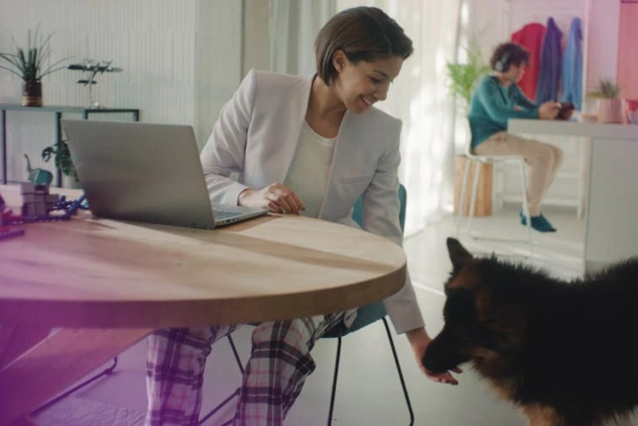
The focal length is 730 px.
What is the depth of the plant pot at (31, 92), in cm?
403.9
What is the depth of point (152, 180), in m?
1.350
